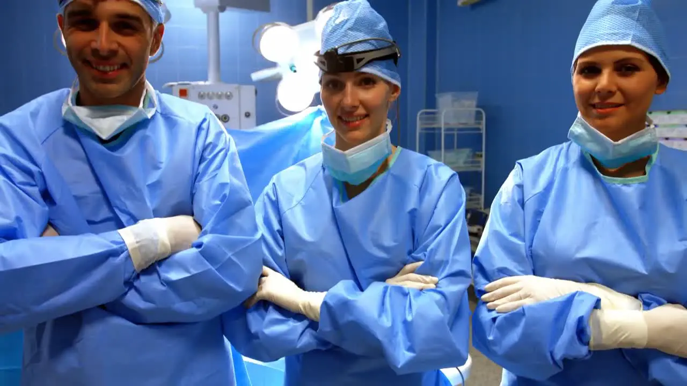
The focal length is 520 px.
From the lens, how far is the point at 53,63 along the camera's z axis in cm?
366

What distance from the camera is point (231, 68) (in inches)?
158

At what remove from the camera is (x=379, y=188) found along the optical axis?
133 cm

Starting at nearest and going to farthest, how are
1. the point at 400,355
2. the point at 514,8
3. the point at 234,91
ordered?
the point at 400,355 → the point at 234,91 → the point at 514,8

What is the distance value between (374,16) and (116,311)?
94cm

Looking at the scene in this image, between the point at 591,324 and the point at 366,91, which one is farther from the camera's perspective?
the point at 366,91

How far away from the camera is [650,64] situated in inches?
48.5

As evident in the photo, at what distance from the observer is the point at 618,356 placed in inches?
46.0

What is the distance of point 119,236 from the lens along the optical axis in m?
1.09

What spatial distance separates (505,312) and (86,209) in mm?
965

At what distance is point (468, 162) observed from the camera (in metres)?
3.82

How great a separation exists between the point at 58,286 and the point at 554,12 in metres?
3.21

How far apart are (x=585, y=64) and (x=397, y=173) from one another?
0.52 metres

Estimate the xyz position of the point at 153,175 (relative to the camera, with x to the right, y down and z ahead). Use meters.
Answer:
(-0.43, -0.04, 1.20)

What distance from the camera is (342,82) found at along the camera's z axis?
133 cm

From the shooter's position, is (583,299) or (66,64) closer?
(583,299)

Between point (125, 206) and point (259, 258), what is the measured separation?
0.32 m

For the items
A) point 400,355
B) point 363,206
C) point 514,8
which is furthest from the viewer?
point 514,8

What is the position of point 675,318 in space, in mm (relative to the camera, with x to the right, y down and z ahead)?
(683, 258, 1075)

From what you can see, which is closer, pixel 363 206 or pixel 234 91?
pixel 363 206

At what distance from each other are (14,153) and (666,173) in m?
1.48

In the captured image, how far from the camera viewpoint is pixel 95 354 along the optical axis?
1.09 meters

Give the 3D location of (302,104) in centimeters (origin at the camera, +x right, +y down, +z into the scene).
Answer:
(-18, -39, 227)
